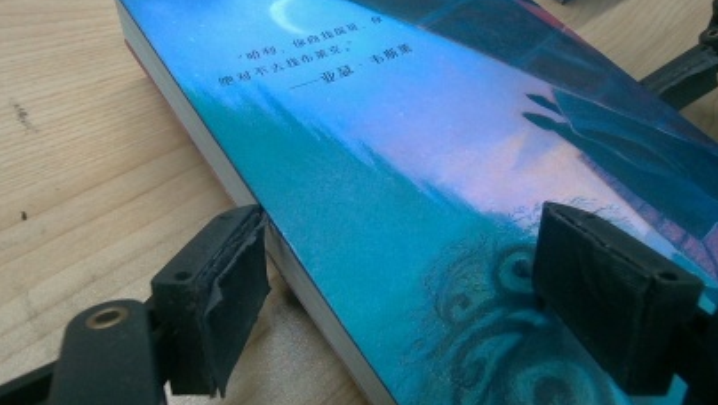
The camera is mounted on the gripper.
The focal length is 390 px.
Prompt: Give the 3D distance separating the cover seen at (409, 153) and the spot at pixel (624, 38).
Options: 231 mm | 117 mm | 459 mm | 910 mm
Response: 231 mm

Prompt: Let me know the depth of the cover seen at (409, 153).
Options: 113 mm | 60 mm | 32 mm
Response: 113 mm

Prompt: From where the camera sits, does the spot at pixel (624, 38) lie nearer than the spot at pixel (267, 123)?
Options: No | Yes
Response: No

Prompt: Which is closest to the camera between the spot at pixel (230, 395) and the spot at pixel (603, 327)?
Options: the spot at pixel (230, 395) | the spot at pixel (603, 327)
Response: the spot at pixel (603, 327)

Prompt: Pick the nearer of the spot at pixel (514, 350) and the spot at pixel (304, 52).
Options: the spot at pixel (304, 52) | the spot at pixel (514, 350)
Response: the spot at pixel (514, 350)

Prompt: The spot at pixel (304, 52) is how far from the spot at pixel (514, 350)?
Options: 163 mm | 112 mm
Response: 112 mm

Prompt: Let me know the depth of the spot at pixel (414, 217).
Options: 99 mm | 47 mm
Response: 99 mm

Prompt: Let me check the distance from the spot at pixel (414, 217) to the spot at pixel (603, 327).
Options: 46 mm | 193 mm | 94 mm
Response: 46 mm

